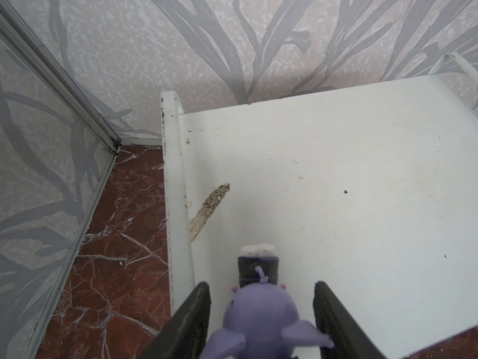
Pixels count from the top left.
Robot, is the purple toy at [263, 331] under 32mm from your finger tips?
yes

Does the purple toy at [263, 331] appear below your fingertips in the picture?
yes

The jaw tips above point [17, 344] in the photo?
yes

